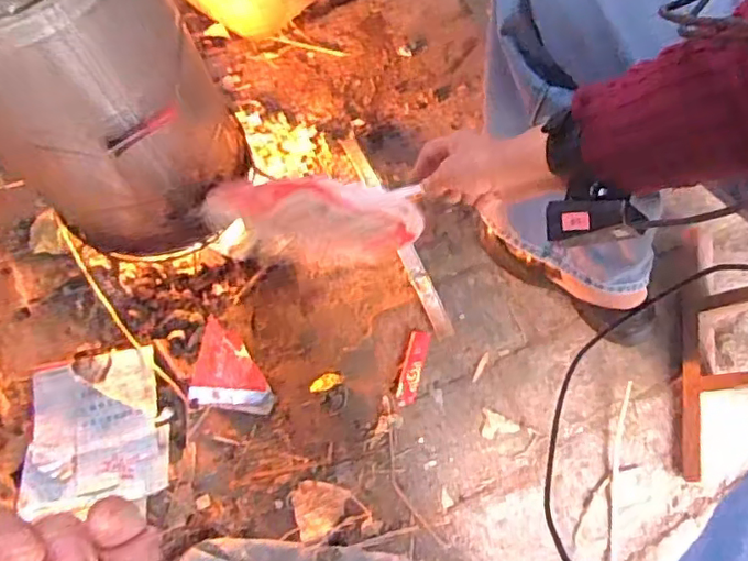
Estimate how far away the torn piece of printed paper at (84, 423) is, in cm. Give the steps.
Edges: (84, 360), (84, 513)
Physical span ~ 17.9 cm
Span in pixels = 513 - 360 = 153 px
Focal length ~ 650 px
Distance = focal length * physical span / span in pixels = 650 * 17.9 / 153 = 76.0 cm
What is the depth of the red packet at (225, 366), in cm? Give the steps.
Edges: (216, 319), (216, 409)
Physical span ~ 11.1 cm
Span in pixels = 409 - 319 = 90 px
Distance = focal length * physical span / span in pixels = 650 * 11.1 / 90 = 80.2 cm
